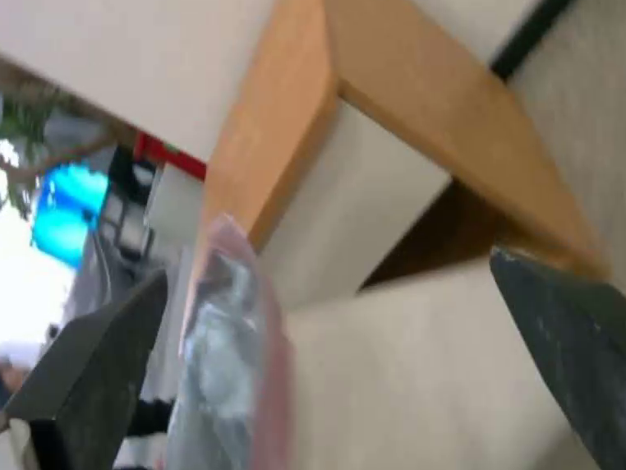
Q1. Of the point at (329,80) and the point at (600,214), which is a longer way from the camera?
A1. The point at (600,214).

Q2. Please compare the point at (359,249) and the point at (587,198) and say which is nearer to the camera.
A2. The point at (359,249).

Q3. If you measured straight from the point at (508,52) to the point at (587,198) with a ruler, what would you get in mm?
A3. 276 mm.

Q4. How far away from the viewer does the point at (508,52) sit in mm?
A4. 759 mm.

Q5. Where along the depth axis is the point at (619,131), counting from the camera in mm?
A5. 579 mm.

